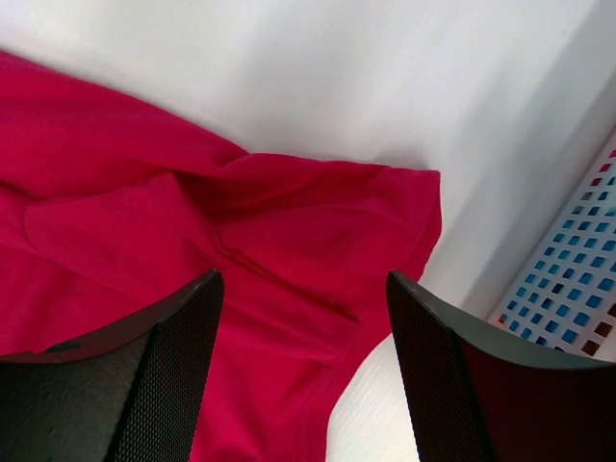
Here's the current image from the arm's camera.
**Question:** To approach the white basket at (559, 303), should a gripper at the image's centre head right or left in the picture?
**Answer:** right

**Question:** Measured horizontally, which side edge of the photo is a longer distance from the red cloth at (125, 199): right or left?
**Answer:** right

